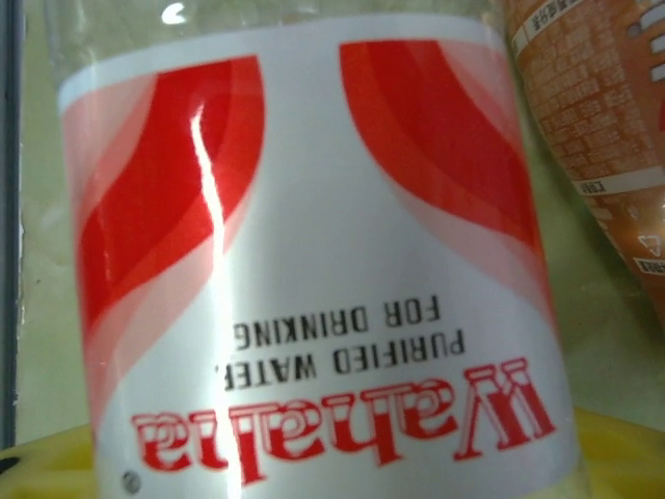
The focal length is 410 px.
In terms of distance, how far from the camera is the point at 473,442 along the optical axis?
49mm

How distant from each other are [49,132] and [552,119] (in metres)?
0.116

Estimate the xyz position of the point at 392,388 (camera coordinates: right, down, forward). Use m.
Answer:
(0.007, 0.016, 0.048)

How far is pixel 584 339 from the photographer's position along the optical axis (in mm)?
95

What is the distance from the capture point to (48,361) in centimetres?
9.6

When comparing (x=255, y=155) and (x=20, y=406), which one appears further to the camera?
(x=20, y=406)

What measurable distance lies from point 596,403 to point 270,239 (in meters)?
0.090

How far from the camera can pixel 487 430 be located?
0.050m

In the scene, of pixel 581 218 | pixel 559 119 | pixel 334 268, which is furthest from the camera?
pixel 581 218

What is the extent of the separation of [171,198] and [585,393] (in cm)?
9.9

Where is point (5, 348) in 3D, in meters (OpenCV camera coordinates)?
(-0.079, 0.024, 0.096)

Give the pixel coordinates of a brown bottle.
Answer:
(603, 125)

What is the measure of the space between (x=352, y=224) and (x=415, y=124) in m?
0.016

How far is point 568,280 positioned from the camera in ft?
0.314

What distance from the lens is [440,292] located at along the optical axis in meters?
0.052

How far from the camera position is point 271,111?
2.00 inches

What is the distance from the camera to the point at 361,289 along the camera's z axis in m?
0.050

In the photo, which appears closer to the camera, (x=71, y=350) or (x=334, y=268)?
(x=334, y=268)

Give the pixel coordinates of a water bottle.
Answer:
(313, 261)
